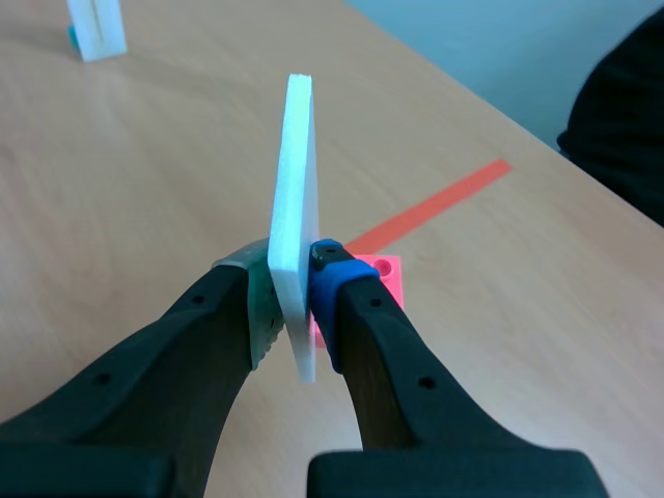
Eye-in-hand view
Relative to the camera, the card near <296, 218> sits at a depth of 9.6 centimetres.
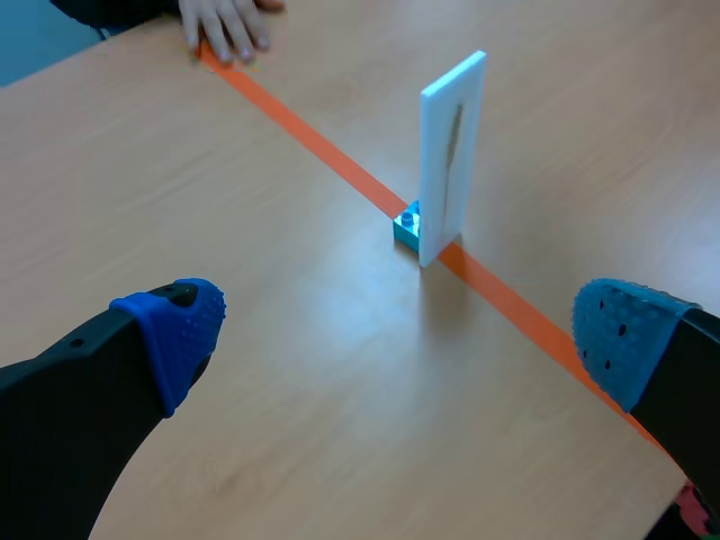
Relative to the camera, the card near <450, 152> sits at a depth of 25.7 centimetres.
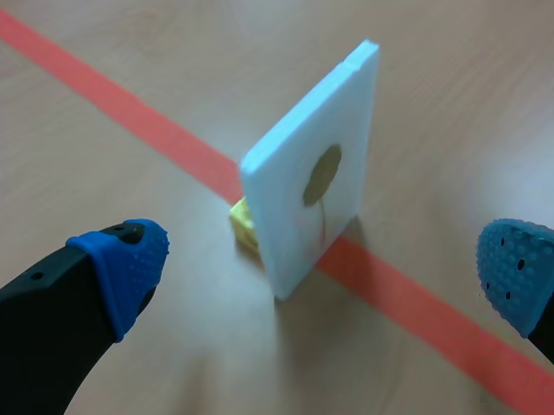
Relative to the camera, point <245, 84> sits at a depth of 21.8 centimetres.
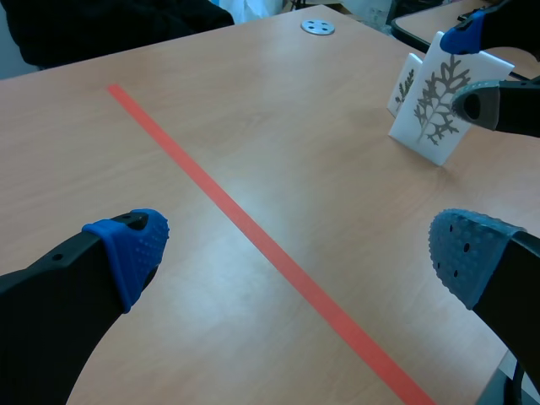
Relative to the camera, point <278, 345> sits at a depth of 28.0 centimetres.
